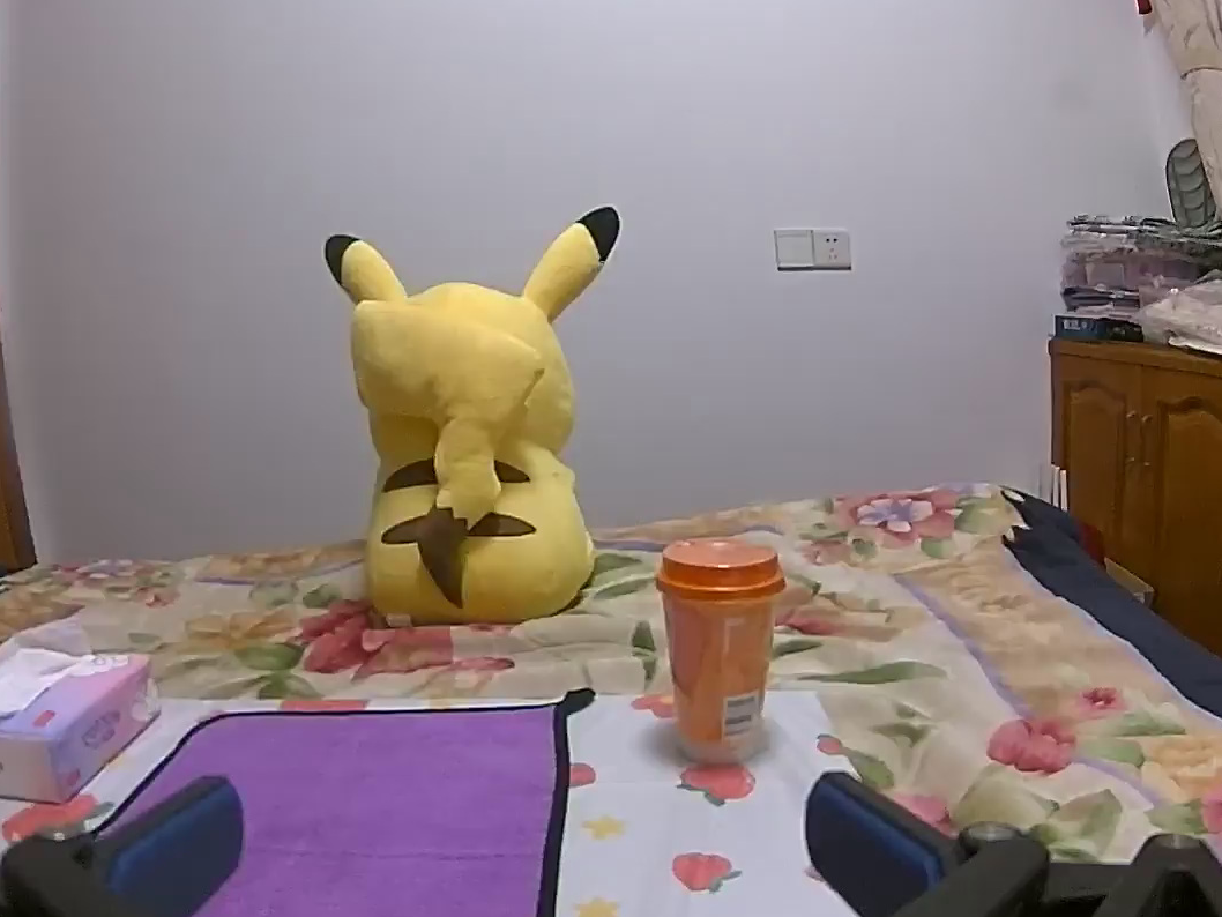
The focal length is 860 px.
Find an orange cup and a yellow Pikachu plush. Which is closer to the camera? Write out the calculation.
Orange cup: pixel (720, 587), depth ≈ 50.8 cm
Yellow Pikachu plush: pixel (463, 373), depth ≈ 80.7 cm
Depths: 50.8 < 80.7
Closer: orange cup
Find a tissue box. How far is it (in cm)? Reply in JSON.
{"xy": [39, 753], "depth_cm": 51.7}
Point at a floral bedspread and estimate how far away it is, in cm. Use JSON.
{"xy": [970, 691], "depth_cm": 63.6}
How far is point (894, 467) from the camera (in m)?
1.83
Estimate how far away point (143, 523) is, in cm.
198.6
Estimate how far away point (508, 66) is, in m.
1.63
